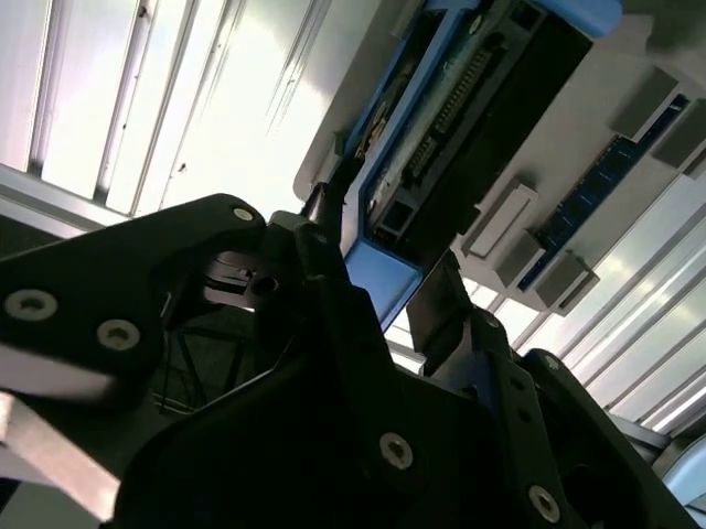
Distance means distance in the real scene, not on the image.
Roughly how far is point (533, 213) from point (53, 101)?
29.7 centimetres

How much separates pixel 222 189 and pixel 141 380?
0.766 feet

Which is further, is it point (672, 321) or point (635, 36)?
point (672, 321)

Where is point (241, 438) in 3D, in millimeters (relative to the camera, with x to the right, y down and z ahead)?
(-16, 26, 64)

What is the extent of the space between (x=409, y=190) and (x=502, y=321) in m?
0.250

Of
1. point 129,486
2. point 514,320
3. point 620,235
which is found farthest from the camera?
point 514,320

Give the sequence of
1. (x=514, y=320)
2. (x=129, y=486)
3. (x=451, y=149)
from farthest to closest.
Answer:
(x=514, y=320)
(x=451, y=149)
(x=129, y=486)

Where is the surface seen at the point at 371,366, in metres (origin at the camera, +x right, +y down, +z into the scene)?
(0.004, 0.018, 0.076)

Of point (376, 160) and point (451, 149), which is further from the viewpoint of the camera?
point (376, 160)

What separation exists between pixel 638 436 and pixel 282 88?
432 millimetres

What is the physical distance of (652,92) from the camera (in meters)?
0.237

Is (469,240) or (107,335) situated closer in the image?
(107,335)

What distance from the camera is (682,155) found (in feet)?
0.801

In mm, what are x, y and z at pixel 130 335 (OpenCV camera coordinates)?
(-32, 11, 63)

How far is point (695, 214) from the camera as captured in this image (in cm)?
29.2

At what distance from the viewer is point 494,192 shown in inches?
10.73

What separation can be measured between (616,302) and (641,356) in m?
0.066

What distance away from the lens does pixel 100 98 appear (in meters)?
0.249

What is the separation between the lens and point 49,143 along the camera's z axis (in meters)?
0.261

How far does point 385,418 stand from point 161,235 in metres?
0.054

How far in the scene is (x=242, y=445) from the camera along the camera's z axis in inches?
2.49

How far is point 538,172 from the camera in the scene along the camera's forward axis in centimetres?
26.7

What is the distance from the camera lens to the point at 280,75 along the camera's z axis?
0.245 m
